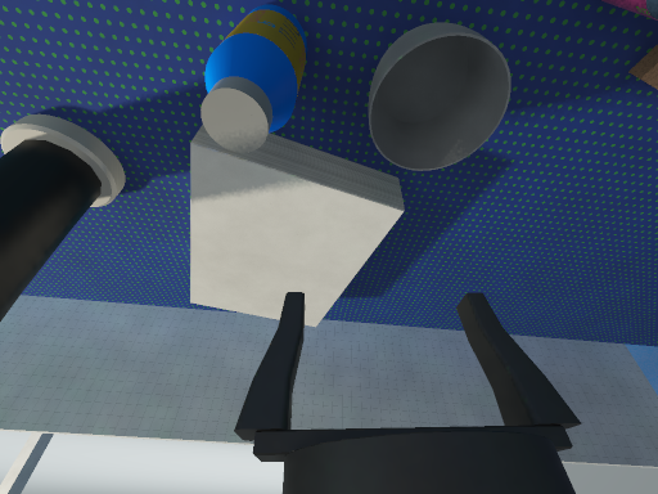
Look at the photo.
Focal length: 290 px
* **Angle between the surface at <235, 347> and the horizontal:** 90°
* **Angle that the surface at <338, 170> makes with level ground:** 90°
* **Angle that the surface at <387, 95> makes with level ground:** 1°
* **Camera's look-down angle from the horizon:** 41°
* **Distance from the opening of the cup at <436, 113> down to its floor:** 5.4 centimeters
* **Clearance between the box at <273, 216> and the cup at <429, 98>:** 4.3 centimeters
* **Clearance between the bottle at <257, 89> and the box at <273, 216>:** 4.0 centimeters
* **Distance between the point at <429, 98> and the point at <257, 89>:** 14.9 centimeters
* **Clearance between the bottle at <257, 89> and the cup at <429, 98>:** 4.3 centimeters
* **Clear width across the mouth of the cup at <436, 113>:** 8.0 centimeters
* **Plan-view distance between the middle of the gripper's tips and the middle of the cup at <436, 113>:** 4.7 centimeters
